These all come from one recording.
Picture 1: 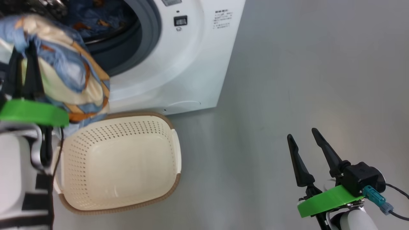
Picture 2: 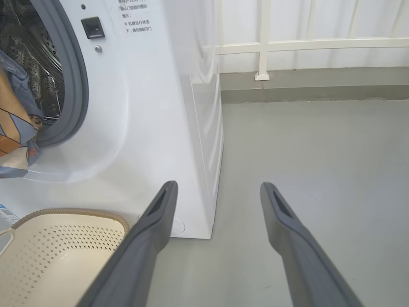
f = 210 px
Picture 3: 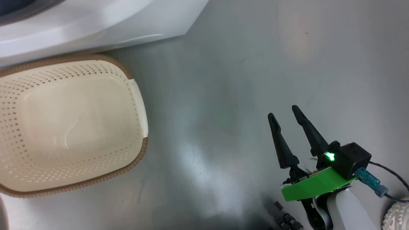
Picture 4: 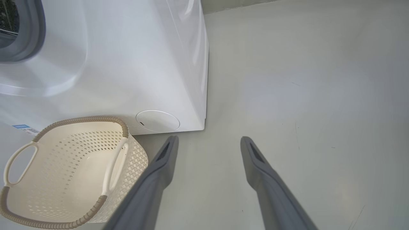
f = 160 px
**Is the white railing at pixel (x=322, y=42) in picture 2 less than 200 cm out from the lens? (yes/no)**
Yes.

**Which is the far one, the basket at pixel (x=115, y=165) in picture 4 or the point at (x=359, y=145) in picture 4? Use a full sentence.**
From the camera's viewpoint, the farther of the basket at pixel (x=115, y=165) in picture 4 and the point at (x=359, y=145) in picture 4 is the point at (x=359, y=145) in picture 4.

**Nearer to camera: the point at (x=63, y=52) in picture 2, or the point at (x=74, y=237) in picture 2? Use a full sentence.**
Looking at the point at (x=63, y=52) in picture 2 and the point at (x=74, y=237) in picture 2, what sits nearer the lens is the point at (x=63, y=52) in picture 2.

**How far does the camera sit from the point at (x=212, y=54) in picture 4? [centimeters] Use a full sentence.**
Looking through the camera, the point at (x=212, y=54) in picture 4 is about 61 cm away.

